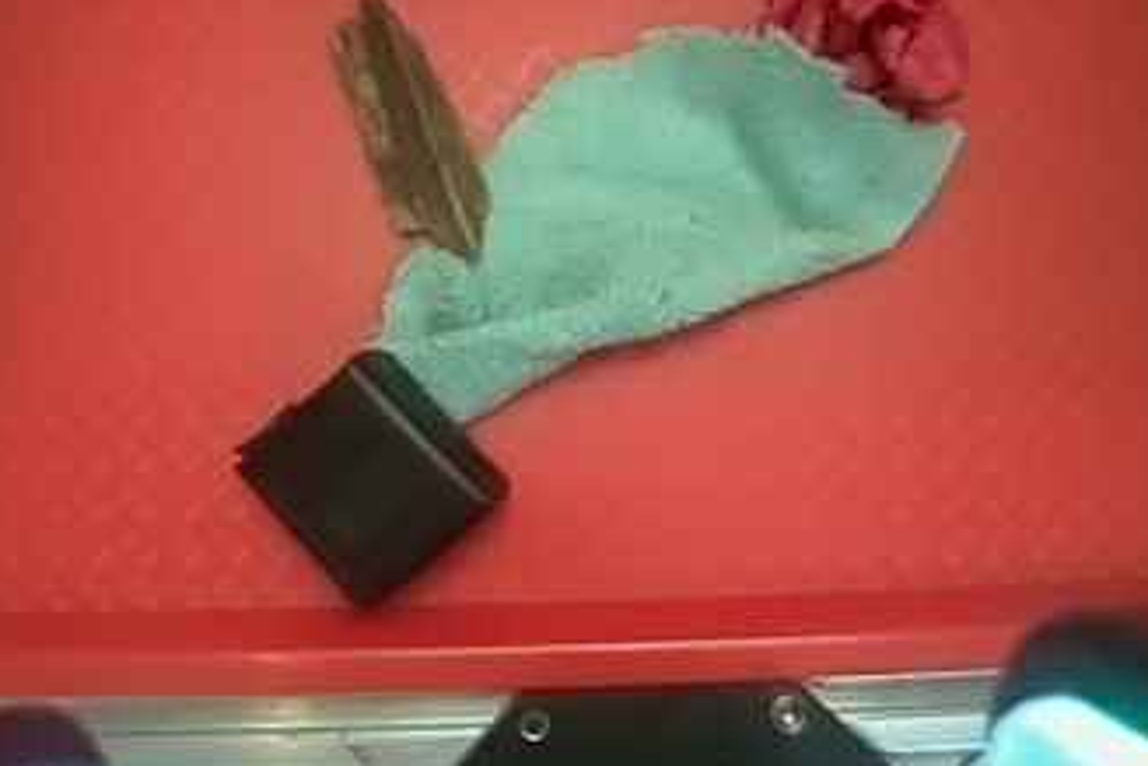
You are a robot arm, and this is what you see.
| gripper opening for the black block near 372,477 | 0.044 m |
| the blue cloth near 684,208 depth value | 0.283 m |
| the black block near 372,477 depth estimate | 0.265 m |
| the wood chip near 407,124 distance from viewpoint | 0.280 m |
